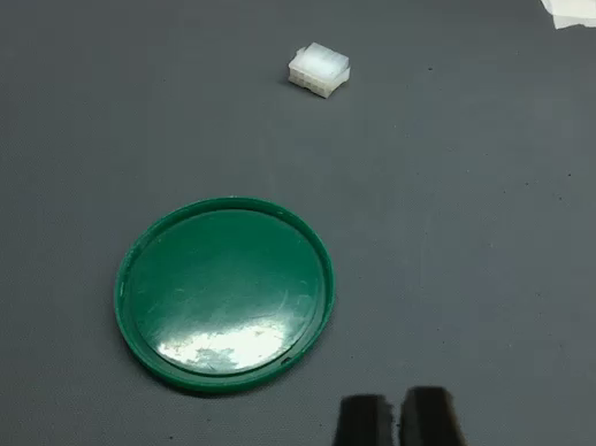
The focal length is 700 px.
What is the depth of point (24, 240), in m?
0.30
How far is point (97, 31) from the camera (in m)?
0.39
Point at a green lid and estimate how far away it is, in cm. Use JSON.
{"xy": [224, 293], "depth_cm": 28.6}
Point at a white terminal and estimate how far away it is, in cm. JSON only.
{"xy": [319, 70], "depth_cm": 36.8}
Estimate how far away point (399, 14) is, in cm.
42.6
